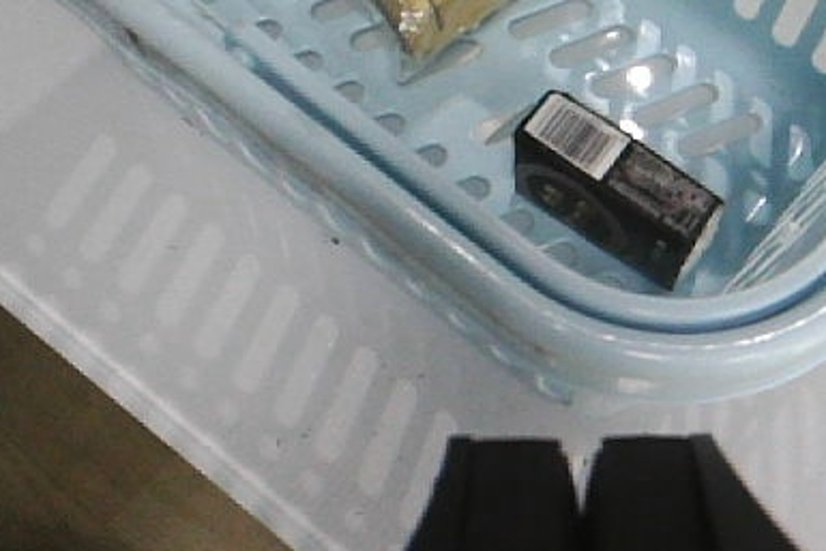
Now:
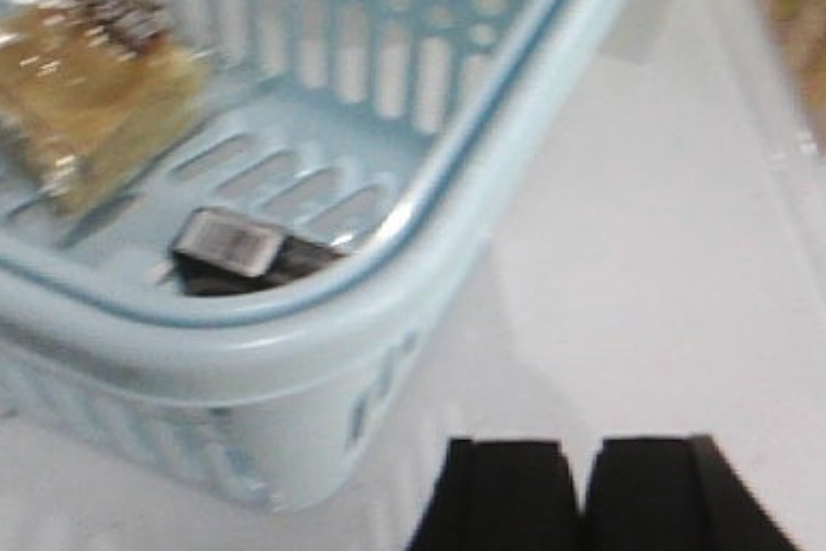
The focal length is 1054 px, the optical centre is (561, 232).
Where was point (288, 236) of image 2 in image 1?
[630, 138]
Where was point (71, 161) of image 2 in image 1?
[426, 6]
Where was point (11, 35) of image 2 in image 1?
out of view
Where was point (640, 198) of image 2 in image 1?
out of view
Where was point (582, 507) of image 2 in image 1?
on the gripper
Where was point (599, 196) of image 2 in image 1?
out of view
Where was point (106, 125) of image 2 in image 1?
out of view
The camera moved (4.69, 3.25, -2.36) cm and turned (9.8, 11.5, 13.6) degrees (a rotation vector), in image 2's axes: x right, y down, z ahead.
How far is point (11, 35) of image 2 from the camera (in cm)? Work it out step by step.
Match in image 1: out of view, so can't triangulate
Depth: about 42.3 cm
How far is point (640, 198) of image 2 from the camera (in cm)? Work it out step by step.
Match in image 1: out of view, so can't triangulate
Depth: about 49.1 cm
